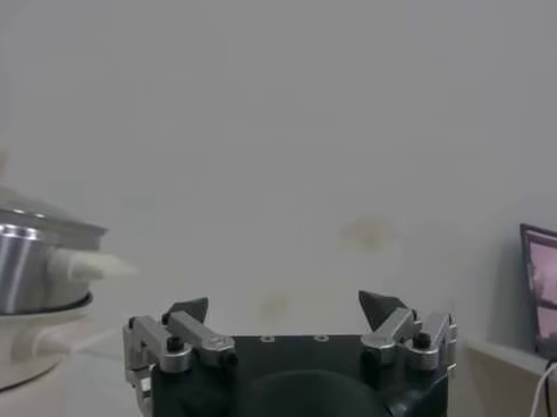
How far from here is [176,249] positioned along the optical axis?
0.689 meters

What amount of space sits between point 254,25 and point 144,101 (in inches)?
10.66

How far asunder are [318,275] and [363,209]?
0.165m

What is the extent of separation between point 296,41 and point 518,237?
2.107ft

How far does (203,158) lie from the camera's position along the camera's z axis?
71.8 cm

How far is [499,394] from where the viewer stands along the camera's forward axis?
66.3cm

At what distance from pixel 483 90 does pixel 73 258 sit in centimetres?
88.9

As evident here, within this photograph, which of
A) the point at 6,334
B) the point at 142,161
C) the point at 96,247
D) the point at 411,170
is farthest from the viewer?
the point at 411,170

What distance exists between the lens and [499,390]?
0.663 meters

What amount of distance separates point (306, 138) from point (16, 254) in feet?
1.904

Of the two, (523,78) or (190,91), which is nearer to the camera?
(190,91)

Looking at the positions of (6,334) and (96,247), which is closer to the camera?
(6,334)

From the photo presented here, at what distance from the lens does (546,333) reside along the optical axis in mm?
702

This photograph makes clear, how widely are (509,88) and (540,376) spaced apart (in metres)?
0.616

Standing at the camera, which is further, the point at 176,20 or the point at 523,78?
the point at 523,78

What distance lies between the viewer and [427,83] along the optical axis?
821 millimetres

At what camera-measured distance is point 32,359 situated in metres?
0.276

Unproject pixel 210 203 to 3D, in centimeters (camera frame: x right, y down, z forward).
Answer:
(-13.0, -1.0, 71.0)

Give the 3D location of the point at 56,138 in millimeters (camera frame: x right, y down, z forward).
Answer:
(-418, -131, 689)

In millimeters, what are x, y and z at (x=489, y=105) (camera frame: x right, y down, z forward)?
(471, -229, 846)

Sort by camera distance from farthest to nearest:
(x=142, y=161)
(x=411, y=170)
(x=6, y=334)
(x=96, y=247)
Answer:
(x=411, y=170) > (x=142, y=161) > (x=96, y=247) > (x=6, y=334)

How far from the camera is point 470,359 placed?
2.428 feet

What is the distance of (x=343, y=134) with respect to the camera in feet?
2.533
